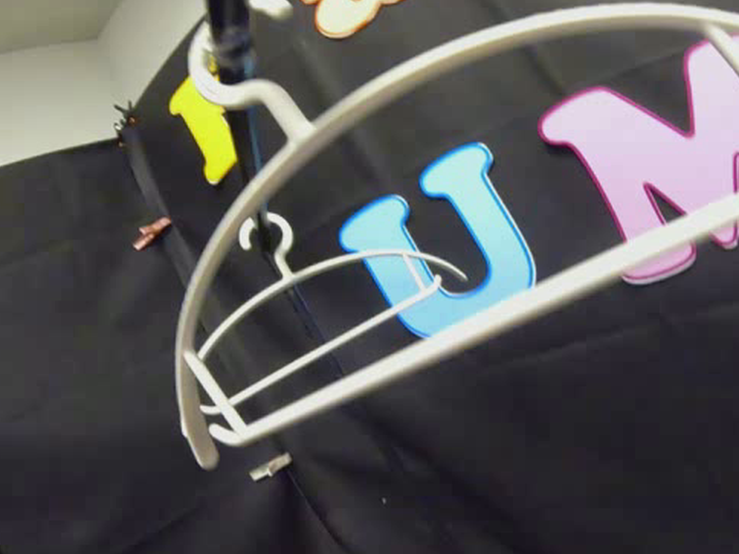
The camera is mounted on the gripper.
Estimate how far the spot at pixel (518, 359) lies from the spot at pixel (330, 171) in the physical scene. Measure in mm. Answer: The distance is about 512 mm.
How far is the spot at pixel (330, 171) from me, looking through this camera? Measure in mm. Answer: It's about 903 mm away.
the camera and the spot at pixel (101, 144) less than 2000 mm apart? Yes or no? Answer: yes
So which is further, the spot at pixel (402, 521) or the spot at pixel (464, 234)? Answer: It's the spot at pixel (402, 521).
